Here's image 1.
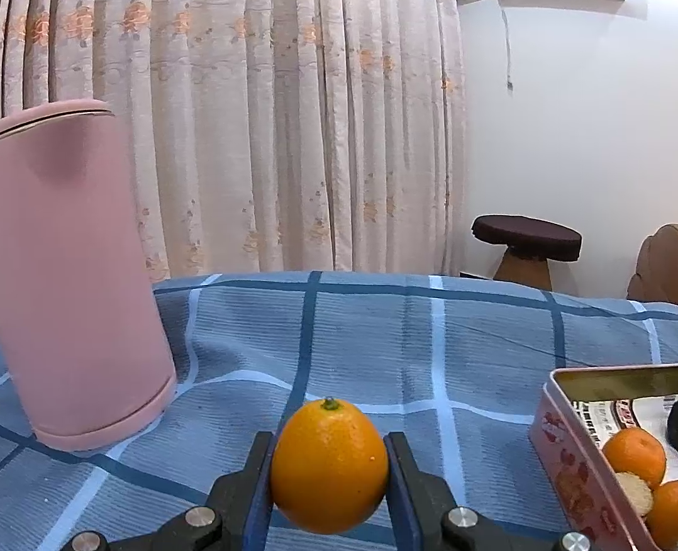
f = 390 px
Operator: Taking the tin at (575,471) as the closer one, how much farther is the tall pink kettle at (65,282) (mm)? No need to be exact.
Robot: That's about 32 mm.
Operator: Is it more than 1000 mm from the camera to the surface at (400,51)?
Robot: Yep.
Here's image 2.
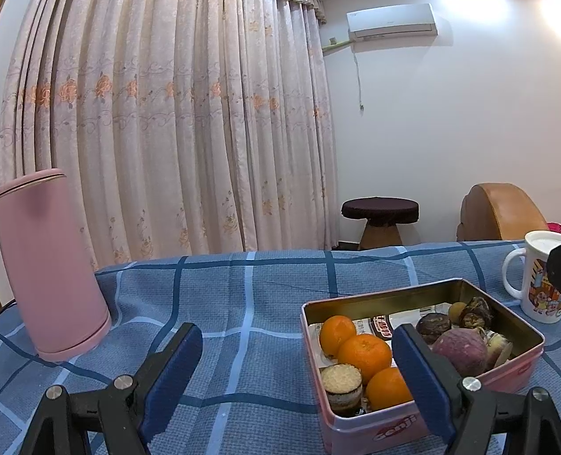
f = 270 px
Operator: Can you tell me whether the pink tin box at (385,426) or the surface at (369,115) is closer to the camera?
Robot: That's the pink tin box at (385,426).
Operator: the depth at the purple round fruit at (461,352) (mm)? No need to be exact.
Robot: Its depth is about 157 mm.
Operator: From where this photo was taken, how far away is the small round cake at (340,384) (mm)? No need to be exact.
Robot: I'd estimate 167 mm.
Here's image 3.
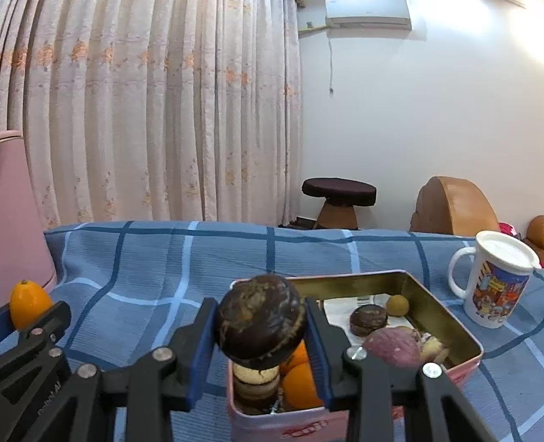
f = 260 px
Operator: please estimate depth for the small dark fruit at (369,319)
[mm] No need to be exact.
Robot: That's 223 mm.
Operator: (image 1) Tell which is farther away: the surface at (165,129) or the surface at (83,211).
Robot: That's the surface at (165,129).
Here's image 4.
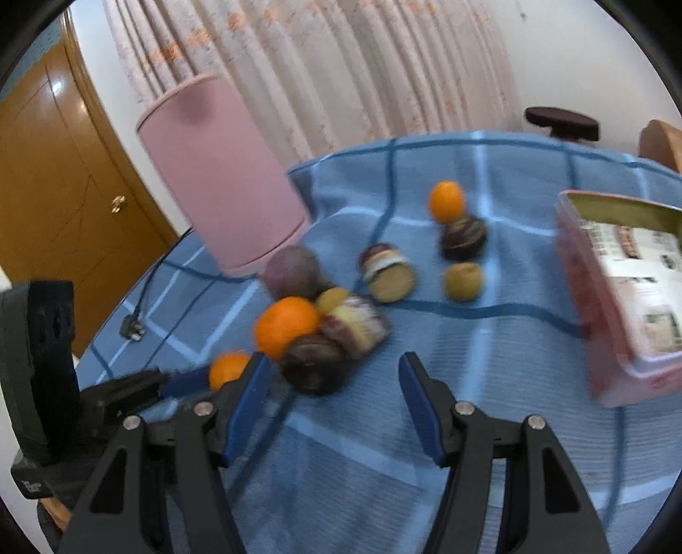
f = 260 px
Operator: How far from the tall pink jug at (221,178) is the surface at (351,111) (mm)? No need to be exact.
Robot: Around 1007 mm.
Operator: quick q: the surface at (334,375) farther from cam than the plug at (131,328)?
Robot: Nope.
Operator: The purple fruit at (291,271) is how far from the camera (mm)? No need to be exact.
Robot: Looks like 191 mm.
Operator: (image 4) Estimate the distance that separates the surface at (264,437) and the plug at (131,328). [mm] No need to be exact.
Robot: Best guess: 293 mm.
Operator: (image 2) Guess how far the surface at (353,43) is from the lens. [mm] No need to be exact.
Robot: Around 2167 mm.
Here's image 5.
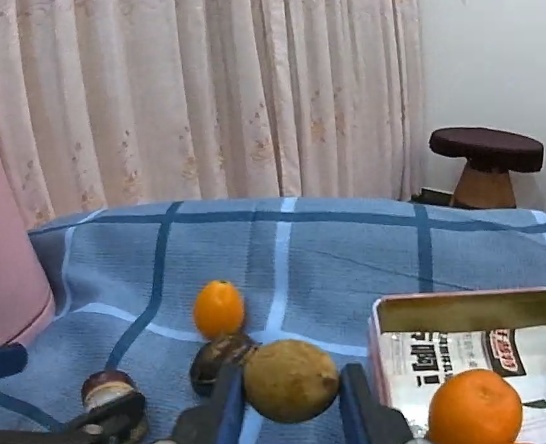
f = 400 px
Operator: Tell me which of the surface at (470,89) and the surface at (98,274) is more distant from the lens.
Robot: The surface at (470,89) is further.
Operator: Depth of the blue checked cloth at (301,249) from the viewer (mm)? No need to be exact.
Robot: Depth: 290 mm.
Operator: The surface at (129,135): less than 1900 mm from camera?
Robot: Yep.
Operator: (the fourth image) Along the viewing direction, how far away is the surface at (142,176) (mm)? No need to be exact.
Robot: Looks like 740 mm.
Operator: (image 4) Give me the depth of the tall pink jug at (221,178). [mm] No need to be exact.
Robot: Estimated at 227 mm.
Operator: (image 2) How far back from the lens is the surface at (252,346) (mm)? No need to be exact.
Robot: Maybe 256 mm.
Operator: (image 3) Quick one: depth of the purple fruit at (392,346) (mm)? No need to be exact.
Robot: The purple fruit at (392,346) sits about 156 mm away.
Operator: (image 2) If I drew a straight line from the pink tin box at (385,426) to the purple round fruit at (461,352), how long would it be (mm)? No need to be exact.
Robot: roughly 87 mm
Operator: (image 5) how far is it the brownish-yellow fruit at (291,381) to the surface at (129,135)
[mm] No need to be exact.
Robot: Close to 1109 mm.
